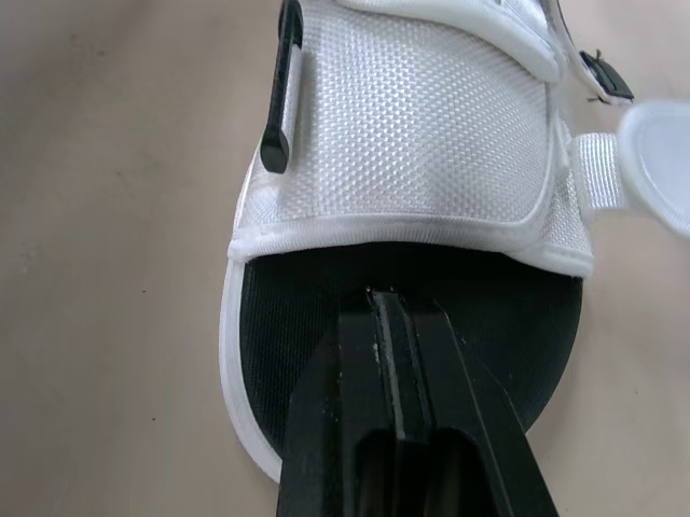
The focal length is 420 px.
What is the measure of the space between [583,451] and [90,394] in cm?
13.3

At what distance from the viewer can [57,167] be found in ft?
0.37

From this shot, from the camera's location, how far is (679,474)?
12.8cm

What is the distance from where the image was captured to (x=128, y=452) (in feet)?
0.30

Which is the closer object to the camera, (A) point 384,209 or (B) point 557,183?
(A) point 384,209

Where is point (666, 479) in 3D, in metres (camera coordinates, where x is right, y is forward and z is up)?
(0.099, 0.126, -0.067)

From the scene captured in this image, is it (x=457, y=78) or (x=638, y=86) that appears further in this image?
(x=638, y=86)

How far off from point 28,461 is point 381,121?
0.10 metres

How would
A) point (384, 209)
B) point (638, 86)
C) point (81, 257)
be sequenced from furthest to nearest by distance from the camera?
point (638, 86) > point (81, 257) > point (384, 209)

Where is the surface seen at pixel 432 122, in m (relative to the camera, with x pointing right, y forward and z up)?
(0.019, 0.092, 0.030)

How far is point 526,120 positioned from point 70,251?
12.2 centimetres

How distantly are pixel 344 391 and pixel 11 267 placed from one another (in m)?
0.09

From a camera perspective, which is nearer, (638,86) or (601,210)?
(601,210)

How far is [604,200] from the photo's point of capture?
11.9 cm

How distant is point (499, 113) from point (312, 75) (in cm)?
4.7

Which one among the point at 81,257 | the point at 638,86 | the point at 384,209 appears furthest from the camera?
the point at 638,86

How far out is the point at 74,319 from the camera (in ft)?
0.32

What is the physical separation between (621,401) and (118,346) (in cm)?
14.9

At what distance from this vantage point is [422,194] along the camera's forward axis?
8.7cm

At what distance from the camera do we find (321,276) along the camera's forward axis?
9.7 centimetres

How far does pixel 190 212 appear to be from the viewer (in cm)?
11.8

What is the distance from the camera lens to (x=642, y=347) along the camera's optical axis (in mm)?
146

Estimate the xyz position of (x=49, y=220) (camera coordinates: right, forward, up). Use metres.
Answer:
(-0.077, 0.107, 0.010)
